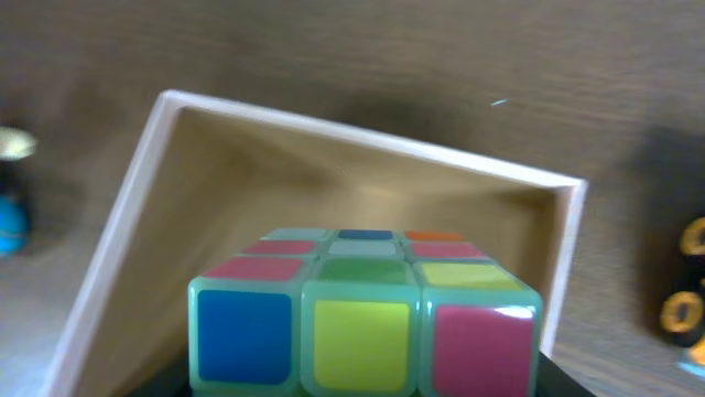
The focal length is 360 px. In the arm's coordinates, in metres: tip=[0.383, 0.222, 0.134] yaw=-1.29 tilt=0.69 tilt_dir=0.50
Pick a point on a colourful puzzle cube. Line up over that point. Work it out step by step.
Colourful puzzle cube: at (246, 293)
Where the gripper would land: (348, 328)
Gap right in the picture ~ -0.008 m
Gap up in the picture ~ 0.009 m
Picture right, in the arm's axes = (cos(yaw), sin(yaw)) = (cos(-1.29), sin(-1.29)) = (0.277, -0.961)
Picture up, in the arm's axes = (-sin(yaw), cos(yaw)) = (0.961, 0.277)
Move = gap right * picture right + gap up * picture up = -0.008 * (0.277, -0.961) + 0.009 * (0.961, 0.277) = (0.006, 0.010) m
Goal = tip + move = (0.383, 0.222) + (0.006, 0.010) = (0.389, 0.232) m
Length of the move = sqrt(0.006**2 + 0.010**2) = 0.012 m
Lined up before the move (within 0.02 m)? 0.012 < 0.02, so yes
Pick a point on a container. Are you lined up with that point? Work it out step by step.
Container: at (246, 170)
Where the gripper would land: (348, 328)
Gap right in the picture ~ -0.100 m
Gap up in the picture ~ 0.091 m
Picture right, in the arm's axes = (cos(yaw), sin(yaw)) = (cos(-1.29), sin(-1.29)) = (0.277, -0.961)
Picture up, in the arm's axes = (-sin(yaw), cos(yaw)) = (0.961, 0.277)
Move = gap right * picture right + gap up * picture up = -0.100 * (0.277, -0.961) + 0.091 * (0.961, 0.277) = (0.060, 0.121) m
Goal = tip + move = (0.383, 0.222) + (0.060, 0.121) = (0.443, 0.343) m
Length of the move = sqrt(0.060**2 + 0.121**2) = 0.135 m
Lined up (within 0.02 m)? 0.135 >= 0.02, so no
